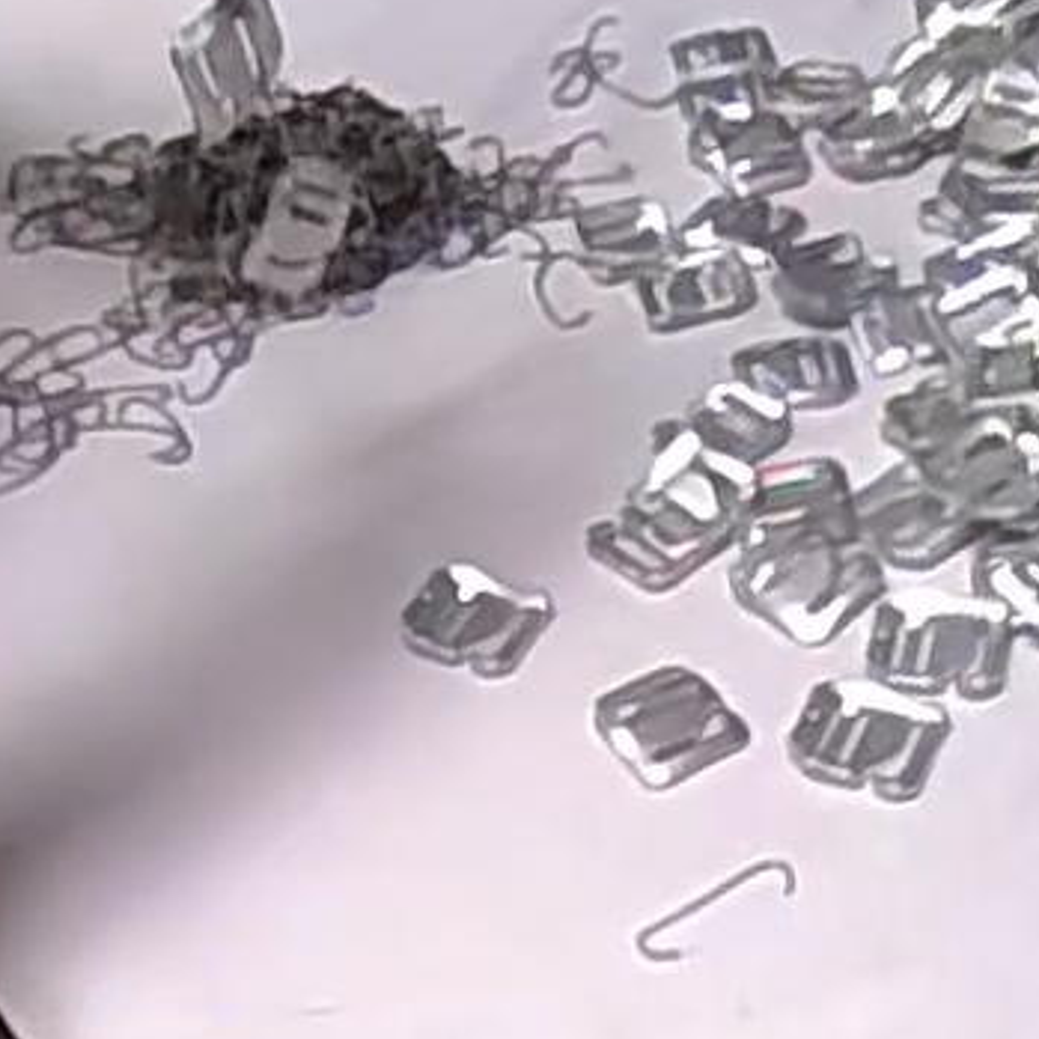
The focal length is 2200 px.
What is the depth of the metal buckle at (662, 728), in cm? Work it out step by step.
Edge pixels: (612, 756), (722, 695)
Physical size ≈ 3.2 cm
Size in pixels = √((722 − 612)² + (756 − 695)²) = 126 px
Depth = focal length × physical size ÷ size in pixels = 2200 × 3.2 ÷ 126 = 55.9 cm
